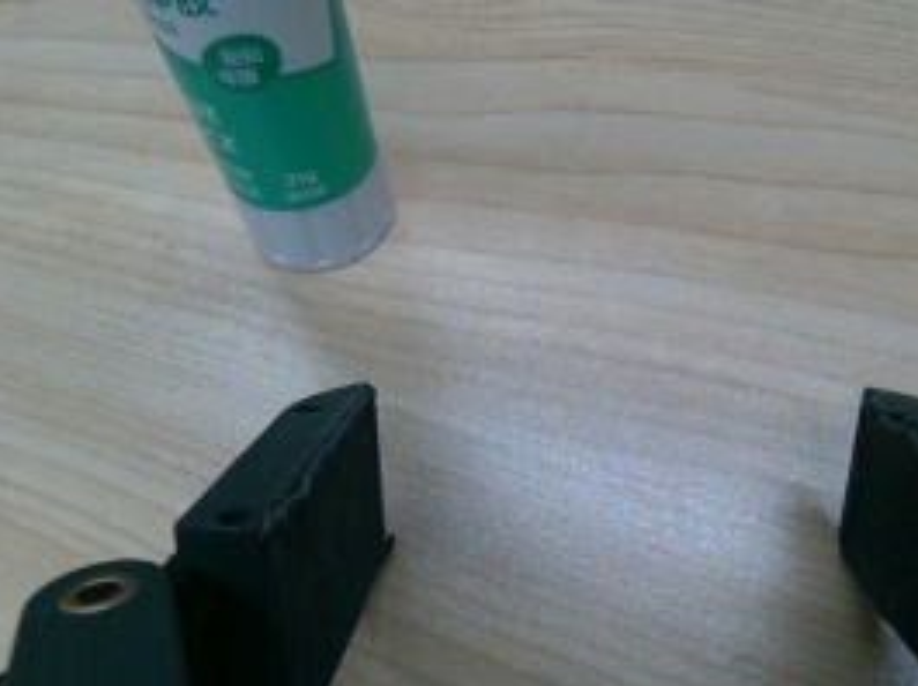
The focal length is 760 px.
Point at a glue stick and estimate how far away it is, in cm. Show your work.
Pixel: (275, 133)
Endpoints: (211, 147), (357, 74)
Size in pixels = sqrt((357 - 211)^2 + (147 - 74)^2) = 163 px
Actual size: about 2.3 cm
Depth = focal length * actual size / size in pixels = 760 * 2.3 / 163 = 10.7 cm
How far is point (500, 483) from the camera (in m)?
0.11
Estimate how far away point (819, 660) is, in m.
0.10
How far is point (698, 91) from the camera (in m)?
0.15
